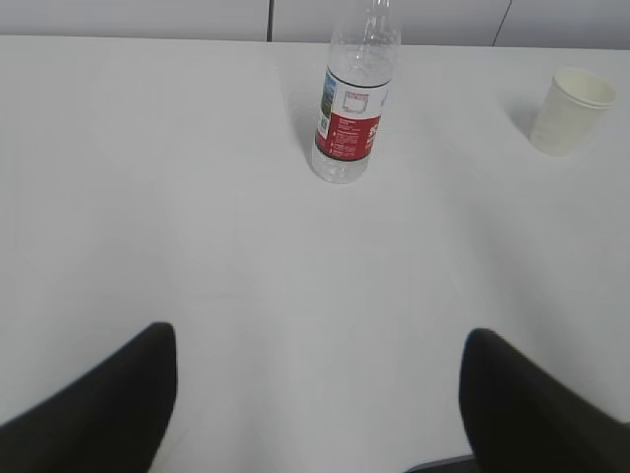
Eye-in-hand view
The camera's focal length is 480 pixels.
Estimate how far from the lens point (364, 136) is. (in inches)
18.3
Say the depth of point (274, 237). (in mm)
441
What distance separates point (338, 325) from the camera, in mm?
387
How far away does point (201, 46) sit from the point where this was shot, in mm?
658
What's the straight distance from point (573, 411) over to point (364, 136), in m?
0.403
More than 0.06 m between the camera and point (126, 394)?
yes
